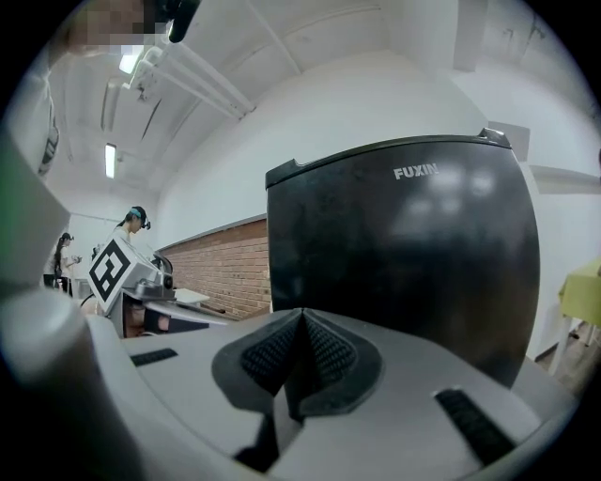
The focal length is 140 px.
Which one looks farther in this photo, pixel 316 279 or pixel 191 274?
pixel 191 274

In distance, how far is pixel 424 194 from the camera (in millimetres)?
125

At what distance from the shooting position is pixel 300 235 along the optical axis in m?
0.168

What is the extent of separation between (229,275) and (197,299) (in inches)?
15.83

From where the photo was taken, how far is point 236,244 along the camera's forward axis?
4.299 feet

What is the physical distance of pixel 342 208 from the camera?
0.499 ft

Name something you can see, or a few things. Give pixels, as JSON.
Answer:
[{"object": "door", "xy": [413, 245]}]

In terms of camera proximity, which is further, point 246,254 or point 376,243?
point 246,254

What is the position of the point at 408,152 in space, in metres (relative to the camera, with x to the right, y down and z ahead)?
(0.126, -0.103, 0.129)

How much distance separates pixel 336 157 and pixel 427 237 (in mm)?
139

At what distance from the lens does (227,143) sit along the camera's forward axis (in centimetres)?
139.2

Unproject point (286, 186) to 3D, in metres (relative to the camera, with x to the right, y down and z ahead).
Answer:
(-0.022, -0.071, 0.182)

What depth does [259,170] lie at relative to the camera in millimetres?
1085

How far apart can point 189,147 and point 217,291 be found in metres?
2.552

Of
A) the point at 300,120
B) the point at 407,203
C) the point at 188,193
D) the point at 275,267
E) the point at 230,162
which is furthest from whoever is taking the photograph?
the point at 188,193

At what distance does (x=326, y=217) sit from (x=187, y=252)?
2.552 m

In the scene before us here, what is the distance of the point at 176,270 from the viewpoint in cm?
213.6

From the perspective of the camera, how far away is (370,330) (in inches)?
2.81
